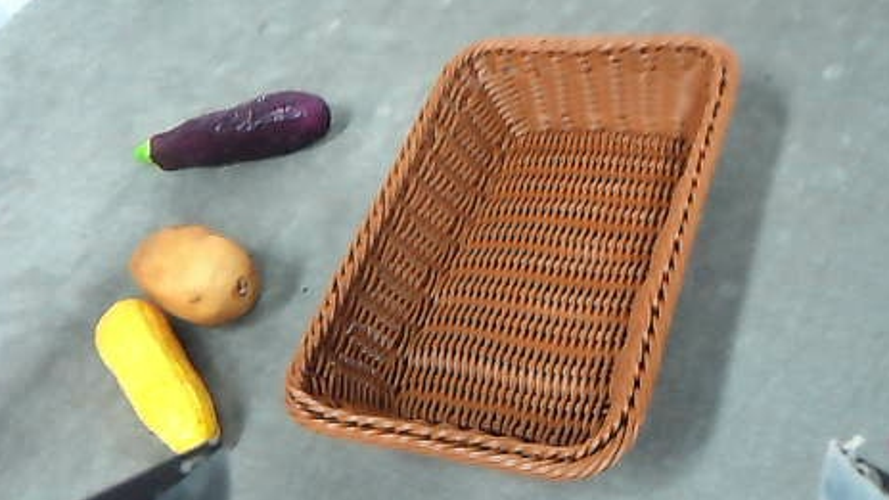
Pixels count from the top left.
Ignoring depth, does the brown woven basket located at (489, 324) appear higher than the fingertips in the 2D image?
Yes.
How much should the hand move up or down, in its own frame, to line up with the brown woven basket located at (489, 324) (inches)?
You'd move 4.8 inches down.
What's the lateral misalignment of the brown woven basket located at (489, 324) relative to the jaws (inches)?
About 1.3 inches left.
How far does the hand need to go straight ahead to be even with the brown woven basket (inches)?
13.5 inches forward.
